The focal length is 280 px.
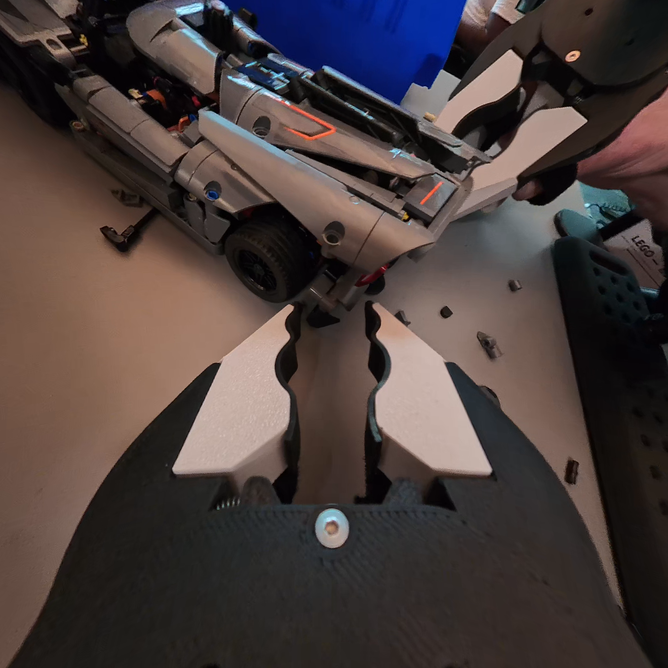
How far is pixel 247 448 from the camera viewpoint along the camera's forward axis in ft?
0.218

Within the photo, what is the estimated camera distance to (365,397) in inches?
6.67

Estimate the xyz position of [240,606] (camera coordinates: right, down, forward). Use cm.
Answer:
(-1.4, 4.0, 4.1)

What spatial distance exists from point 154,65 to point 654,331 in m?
0.384

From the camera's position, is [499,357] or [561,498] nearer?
[561,498]

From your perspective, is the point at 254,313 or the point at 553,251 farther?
the point at 553,251

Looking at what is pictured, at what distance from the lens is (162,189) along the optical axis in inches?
5.88

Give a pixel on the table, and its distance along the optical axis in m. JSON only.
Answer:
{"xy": [72, 361], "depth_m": 0.129}

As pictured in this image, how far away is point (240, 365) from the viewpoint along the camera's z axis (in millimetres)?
92

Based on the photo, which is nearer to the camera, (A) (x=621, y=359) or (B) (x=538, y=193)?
(B) (x=538, y=193)

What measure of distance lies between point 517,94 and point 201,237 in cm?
21.3

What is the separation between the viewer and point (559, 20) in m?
0.159

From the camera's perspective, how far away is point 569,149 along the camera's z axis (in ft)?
0.515

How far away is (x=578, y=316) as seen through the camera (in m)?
0.249

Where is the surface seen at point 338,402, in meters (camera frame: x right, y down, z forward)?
(0.003, 0.040, 0.163)

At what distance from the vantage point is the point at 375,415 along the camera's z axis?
75mm

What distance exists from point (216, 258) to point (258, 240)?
51mm

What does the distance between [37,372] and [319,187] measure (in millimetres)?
146
